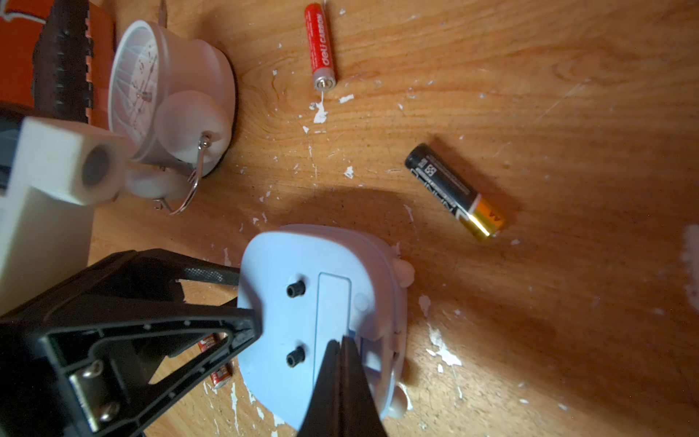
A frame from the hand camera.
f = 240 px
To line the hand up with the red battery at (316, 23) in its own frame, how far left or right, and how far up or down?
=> left 1.7 centimeters, up 11.8 centimeters
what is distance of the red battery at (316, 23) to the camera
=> 15.0 centimeters
